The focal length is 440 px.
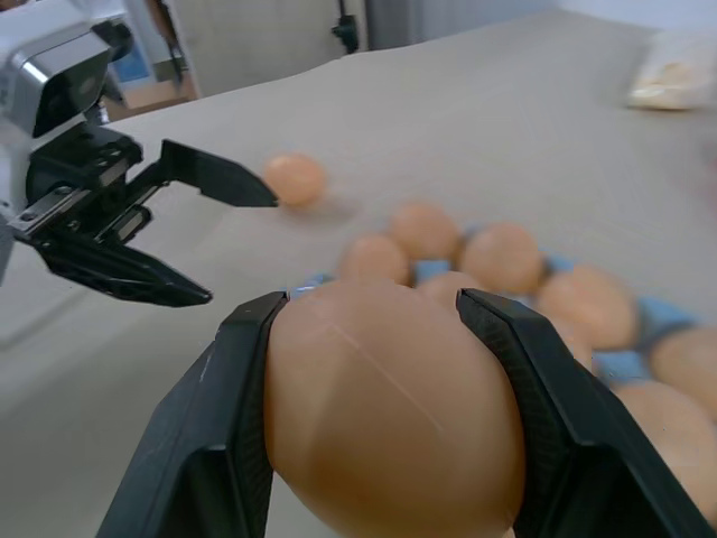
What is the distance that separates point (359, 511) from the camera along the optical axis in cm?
6.4

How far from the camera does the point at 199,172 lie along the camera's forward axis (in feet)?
0.843

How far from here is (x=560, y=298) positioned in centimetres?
24.0

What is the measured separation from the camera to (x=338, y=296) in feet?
0.255

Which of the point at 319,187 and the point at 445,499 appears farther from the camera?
the point at 319,187

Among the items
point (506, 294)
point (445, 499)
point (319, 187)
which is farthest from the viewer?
point (319, 187)

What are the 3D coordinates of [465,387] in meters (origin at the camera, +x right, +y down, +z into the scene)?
(0.017, 0.018, 0.066)

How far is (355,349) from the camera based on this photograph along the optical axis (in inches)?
2.68

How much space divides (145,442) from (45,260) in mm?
175

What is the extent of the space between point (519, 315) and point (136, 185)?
0.230 meters

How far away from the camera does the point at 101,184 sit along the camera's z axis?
21.2 cm

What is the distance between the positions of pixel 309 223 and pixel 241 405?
284 mm

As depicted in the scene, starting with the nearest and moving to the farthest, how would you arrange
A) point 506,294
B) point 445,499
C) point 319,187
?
1. point 445,499
2. point 506,294
3. point 319,187

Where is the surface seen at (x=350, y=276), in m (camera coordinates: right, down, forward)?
(-0.001, 0.004, 0.249)

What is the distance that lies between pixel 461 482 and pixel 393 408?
0.014 m

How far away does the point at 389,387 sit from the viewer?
0.065m

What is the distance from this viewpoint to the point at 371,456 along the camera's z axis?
0.209ft

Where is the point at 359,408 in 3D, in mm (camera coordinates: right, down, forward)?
(1, 21, 65)

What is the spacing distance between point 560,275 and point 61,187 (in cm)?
26.6

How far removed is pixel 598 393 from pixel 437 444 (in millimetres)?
24

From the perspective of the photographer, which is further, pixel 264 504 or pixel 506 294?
pixel 506 294

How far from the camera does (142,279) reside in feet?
0.654

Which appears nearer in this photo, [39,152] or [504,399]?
[504,399]
